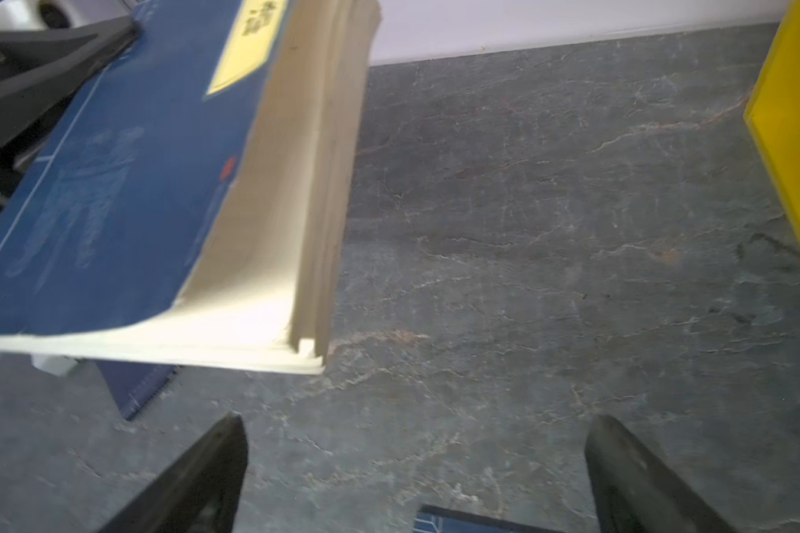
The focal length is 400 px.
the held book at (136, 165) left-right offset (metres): left: 0.096
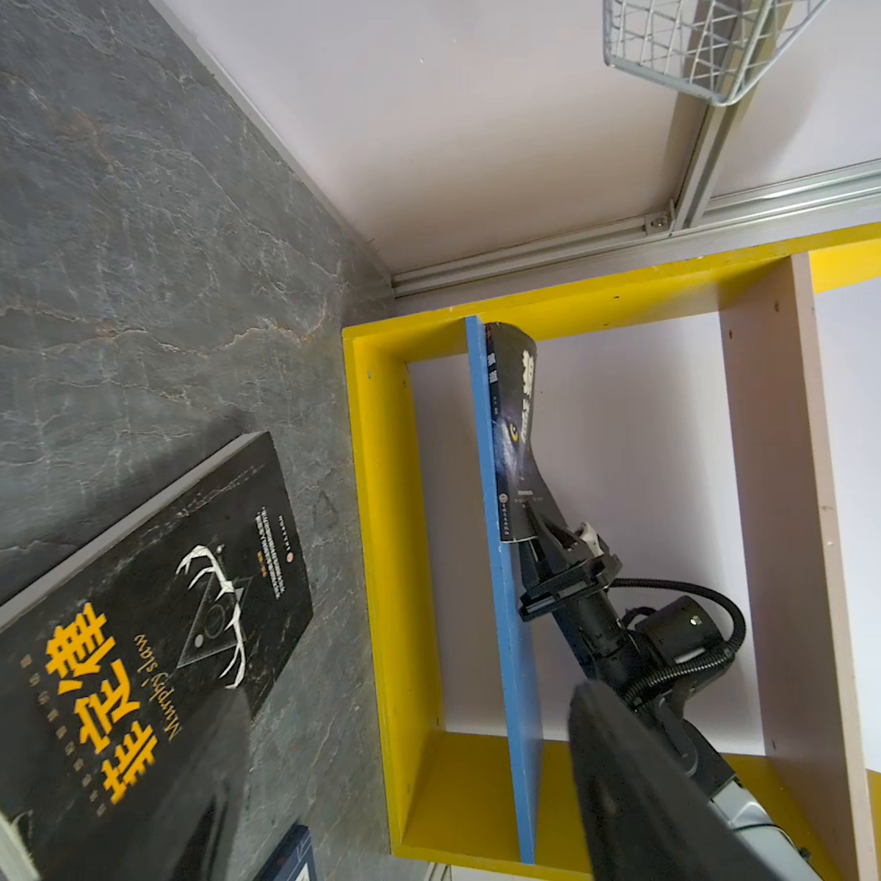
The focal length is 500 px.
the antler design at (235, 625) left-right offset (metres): left: 0.096
